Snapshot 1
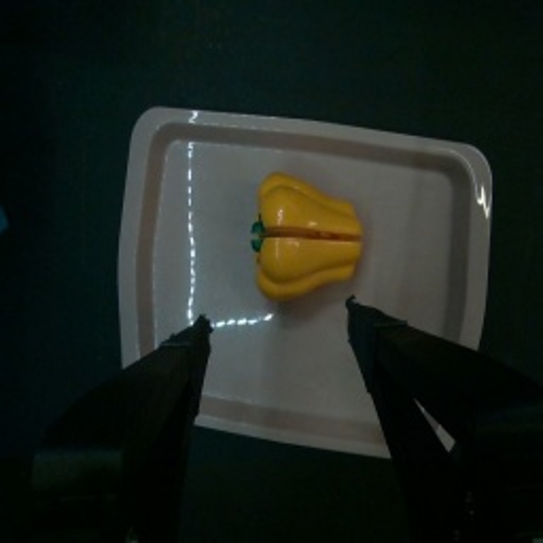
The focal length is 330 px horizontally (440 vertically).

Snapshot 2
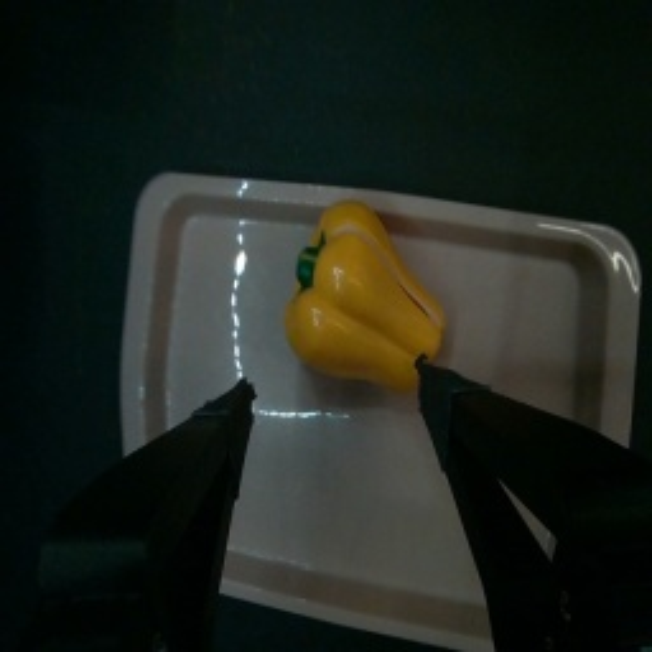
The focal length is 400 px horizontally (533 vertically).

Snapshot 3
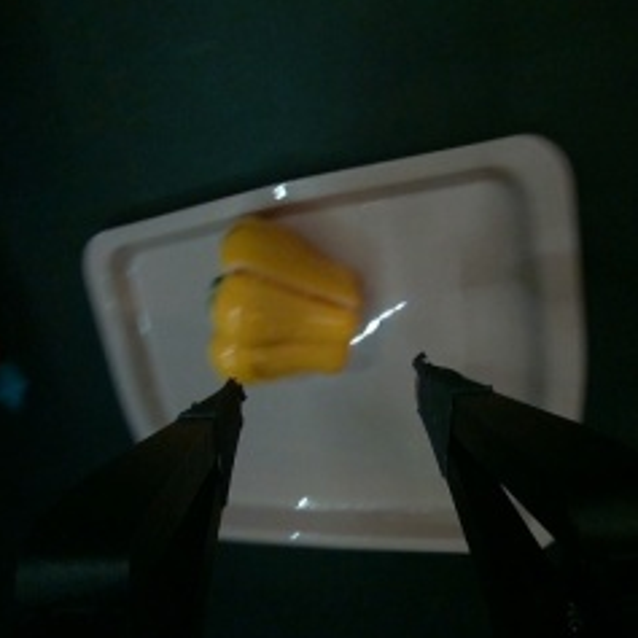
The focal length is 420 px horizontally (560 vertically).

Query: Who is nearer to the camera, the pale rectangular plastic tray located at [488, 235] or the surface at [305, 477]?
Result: pale rectangular plastic tray located at [488, 235]
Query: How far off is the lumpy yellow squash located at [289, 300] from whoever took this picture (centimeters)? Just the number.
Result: 16.2
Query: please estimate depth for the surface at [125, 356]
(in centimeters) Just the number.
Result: 22.7
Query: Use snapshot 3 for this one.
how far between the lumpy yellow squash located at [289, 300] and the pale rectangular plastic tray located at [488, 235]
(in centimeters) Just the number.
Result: 8.1
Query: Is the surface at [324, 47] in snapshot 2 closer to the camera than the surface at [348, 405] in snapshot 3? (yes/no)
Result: yes
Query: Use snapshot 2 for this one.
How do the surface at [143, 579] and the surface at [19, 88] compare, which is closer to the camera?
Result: surface at [143, 579]
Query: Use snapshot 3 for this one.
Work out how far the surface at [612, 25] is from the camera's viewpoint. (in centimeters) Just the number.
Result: 13.4
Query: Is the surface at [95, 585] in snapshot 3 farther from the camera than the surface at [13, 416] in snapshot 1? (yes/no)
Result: no
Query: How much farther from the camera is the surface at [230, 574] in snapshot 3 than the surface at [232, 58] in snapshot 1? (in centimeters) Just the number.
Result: 9.0
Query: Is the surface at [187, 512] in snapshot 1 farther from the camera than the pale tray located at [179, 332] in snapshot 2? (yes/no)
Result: yes
